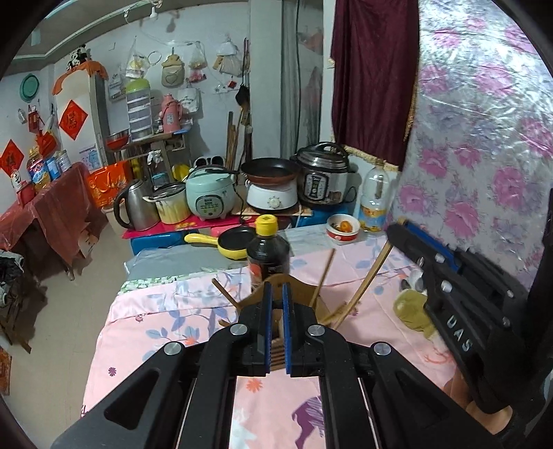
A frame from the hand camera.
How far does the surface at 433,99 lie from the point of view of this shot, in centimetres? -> 40.3 centimetres
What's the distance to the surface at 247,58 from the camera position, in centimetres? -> 157.1 centimetres
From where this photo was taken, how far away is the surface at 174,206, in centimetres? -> 83.8 centimetres
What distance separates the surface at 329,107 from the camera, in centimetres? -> 103.1 centimetres
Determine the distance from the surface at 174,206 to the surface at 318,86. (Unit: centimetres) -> 196.5 centimetres
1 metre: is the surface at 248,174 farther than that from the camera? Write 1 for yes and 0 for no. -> 0
